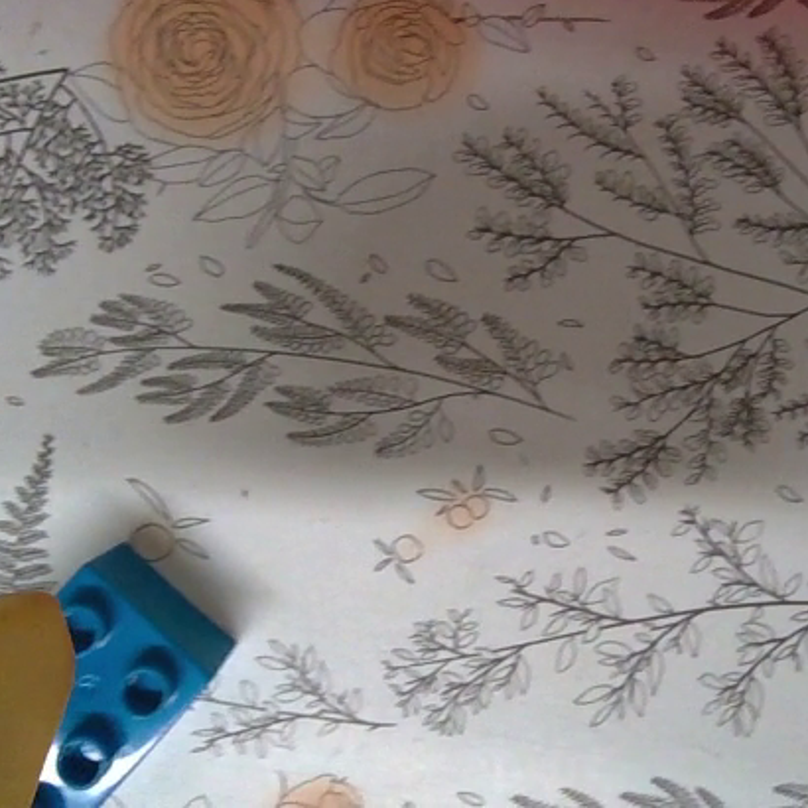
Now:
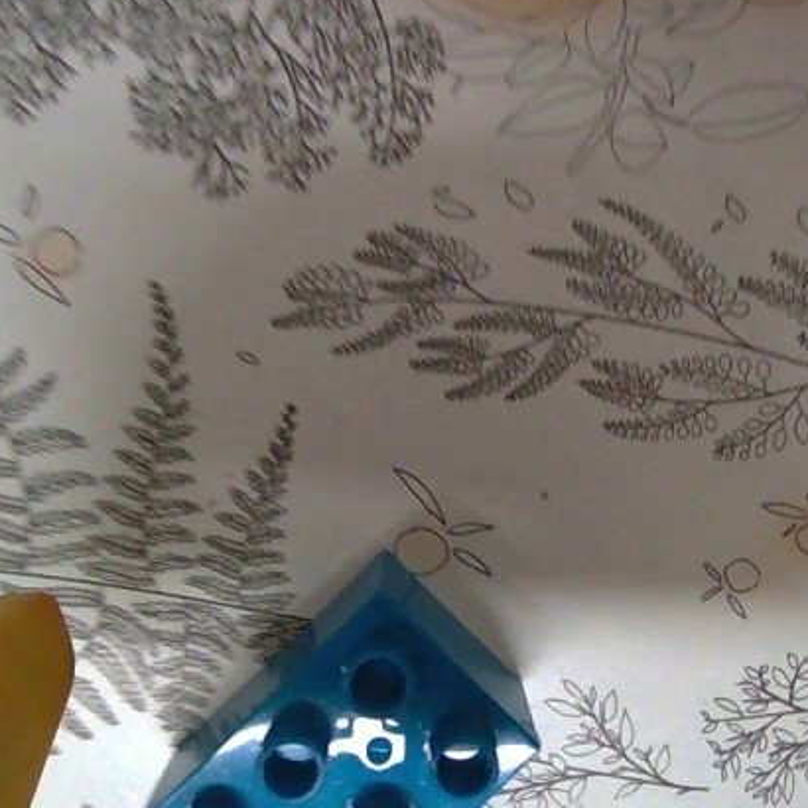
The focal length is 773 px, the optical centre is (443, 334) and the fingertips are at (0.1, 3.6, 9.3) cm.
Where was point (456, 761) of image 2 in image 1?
[144, 692]
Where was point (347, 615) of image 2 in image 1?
[68, 586]
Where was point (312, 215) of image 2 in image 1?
[58, 292]
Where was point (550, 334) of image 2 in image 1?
[242, 368]
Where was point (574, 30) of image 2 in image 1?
[247, 141]
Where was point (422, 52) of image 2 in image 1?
[135, 166]
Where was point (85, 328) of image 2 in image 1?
out of view
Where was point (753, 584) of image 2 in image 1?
[417, 555]
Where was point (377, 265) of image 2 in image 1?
[108, 325]
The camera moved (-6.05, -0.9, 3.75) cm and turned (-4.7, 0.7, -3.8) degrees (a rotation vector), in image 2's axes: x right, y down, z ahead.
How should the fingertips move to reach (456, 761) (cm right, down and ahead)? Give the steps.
Same point in image 1: (144, 692)
Lens distortion: small
Without the rotation = (144, 692) rotated by (4.7, -0.7, 3.8) degrees = (123, 599)
Disparity in x = 123 - 456 = -333 px
Pixels from centre = 123 - 443 = -320 px
Depth = (focal length × move right - pixels from centre × move ahead) / disparity = (773 × (-6.05) - (-320) × 3.75) / (-333) = (-4676.65 - (-1200)) / (-333) = -3476.65 / (-333) = 10.4 cm
Right of the camera = (x - centre x) × depth / focal length = (456 - 443) × 10.4 / 773 = 0.2 cm
Down from the camera = (y - centre y) × depth / focal length = (761 - 334) × 10.4 / 773 = 5.7 cm
From the fingertips = (right, down, depth) - fingertips = (0.2, 5.7, 10.4) - (0.1, 3.6, 9.3) = (0.1, 2.1, 1.1) cm
Would the fingertips close on that exact spot? no
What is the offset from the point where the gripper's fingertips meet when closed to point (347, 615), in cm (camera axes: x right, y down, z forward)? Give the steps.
Same point in image 1: (68, 586)
Lens distortion: small
Without the rotation = (68, 586) rotated by (4.7, -0.7, 3.8) degrees = (51, 494)
Disparity in x = 51 - 347 = -296 px
Pixels from centre = 51 - 443 = -392 px
Depth = (focal length × move right - pixels from centre × move ahead) / disparity = (773 × (-6.05) - (-392) × 3.75) / (-296) = (-4676.65 - (-1470)) / (-296) = -3206.65 / (-296) = 10.8 cm
Right of the camera = (x - centre x) × depth / focal length = (347 - 443) × 10.8 / 773 = -1.3 cm
Down from the camera = (y - centre y) × depth / focal length = (615 - 334) × 10.8 / 773 = 3.9 cm
From the fingertips = (right, down, depth) - fingertips = (-1.3, 3.9, 10.8) - (0.1, 3.6, 9.3) = (-1.4, 0.3, 1.5) cm
Would the fingertips close on that exact spot? maybe
